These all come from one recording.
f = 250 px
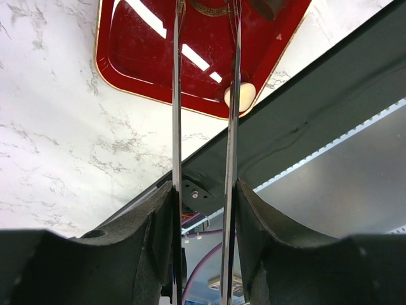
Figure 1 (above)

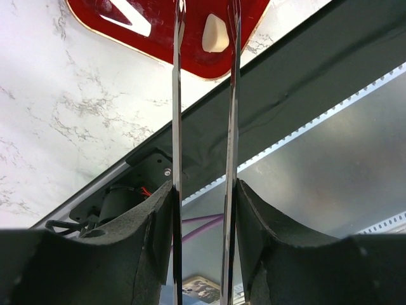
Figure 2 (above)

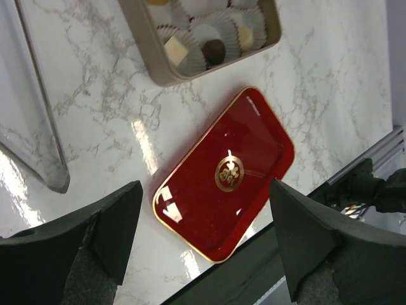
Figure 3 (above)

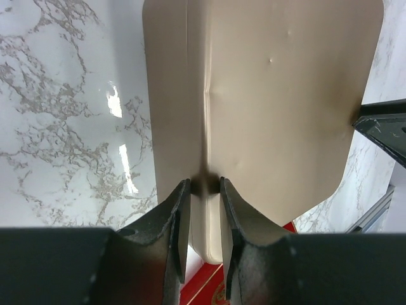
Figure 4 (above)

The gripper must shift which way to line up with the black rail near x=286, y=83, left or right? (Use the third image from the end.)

right

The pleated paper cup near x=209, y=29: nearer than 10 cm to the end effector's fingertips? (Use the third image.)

no

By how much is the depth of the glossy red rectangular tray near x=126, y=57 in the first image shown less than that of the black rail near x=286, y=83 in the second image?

5.3 cm

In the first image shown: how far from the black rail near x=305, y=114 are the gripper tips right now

21.4 cm

